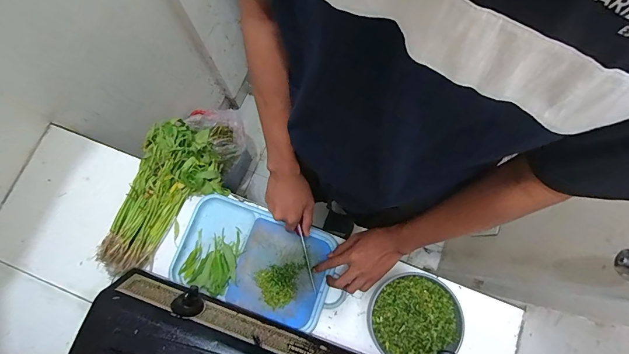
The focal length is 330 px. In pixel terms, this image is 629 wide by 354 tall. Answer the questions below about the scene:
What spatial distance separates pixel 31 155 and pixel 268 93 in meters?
0.60

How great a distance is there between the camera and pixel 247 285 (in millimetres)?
637

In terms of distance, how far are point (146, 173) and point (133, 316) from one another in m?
0.27

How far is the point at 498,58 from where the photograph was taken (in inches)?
8.21

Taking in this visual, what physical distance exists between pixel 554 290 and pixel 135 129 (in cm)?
115.6

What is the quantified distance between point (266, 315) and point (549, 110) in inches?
21.90

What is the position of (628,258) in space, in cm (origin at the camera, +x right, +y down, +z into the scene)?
(46.0, 11.9, 49.0)

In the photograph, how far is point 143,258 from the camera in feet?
2.14

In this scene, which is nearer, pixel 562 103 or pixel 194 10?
pixel 562 103

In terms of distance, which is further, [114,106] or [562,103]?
[114,106]

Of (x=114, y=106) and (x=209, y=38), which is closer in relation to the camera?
(x=114, y=106)

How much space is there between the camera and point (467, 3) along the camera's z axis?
7.30 inches

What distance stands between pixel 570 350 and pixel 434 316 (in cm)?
19.4

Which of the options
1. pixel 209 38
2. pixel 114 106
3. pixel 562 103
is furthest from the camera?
pixel 209 38

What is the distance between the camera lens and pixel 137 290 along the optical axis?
588mm

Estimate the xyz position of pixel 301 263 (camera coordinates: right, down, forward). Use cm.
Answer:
(-2.4, 16.6, 64.5)

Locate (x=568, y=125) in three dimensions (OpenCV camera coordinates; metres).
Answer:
(0.180, -0.036, 0.237)

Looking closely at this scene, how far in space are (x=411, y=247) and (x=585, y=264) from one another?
1.250 feet

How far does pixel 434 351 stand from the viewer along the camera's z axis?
1.891 feet

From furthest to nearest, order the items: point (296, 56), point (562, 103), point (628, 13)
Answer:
point (296, 56), point (562, 103), point (628, 13)

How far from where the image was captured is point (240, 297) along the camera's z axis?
63.6 cm

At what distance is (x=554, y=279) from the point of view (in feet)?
2.28

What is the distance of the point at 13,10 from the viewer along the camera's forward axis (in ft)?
2.02
